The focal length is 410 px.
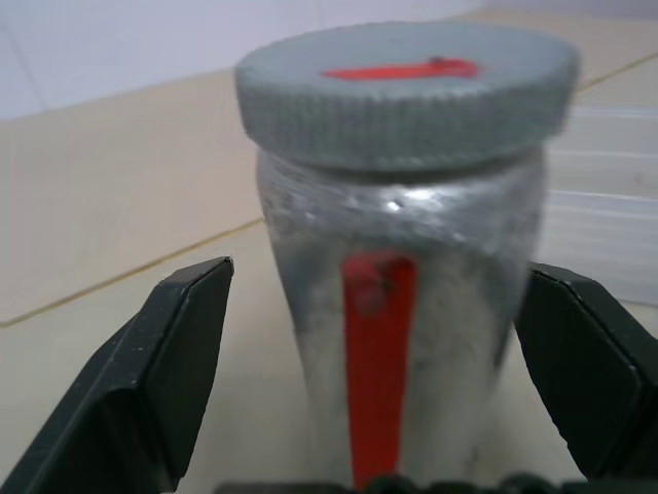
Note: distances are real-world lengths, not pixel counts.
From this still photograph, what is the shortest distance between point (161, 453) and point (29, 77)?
55.5 cm

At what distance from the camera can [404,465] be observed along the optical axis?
8.0cm

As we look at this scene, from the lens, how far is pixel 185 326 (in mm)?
69

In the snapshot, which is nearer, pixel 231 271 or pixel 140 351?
pixel 140 351

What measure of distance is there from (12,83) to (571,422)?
594 mm

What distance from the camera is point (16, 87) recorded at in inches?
17.92

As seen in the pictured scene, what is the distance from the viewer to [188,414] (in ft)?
0.225

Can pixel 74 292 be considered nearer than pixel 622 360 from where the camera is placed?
No

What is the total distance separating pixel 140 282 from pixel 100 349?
143 millimetres

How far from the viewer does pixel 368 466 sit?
75mm

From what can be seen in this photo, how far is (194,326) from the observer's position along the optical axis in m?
0.072

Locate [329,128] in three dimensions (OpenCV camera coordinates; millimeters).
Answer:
(0, -15, 51)

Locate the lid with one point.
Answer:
[406, 94]

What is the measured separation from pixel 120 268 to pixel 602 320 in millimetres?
207

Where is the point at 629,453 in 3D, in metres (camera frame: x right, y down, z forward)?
(0.045, 0.031, 0.060)

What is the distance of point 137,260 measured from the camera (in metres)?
0.210

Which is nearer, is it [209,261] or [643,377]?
[643,377]

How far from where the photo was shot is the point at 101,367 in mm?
60
